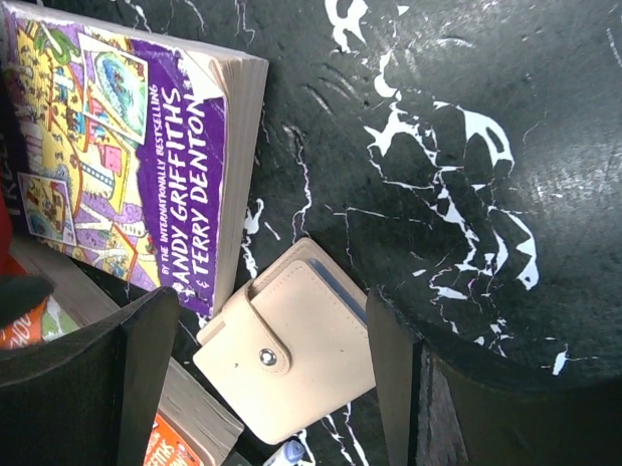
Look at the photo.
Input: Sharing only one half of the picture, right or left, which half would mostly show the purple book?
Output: Left.
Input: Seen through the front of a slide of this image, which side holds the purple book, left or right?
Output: Left.
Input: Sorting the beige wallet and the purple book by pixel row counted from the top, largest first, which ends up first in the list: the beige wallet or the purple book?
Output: The beige wallet.
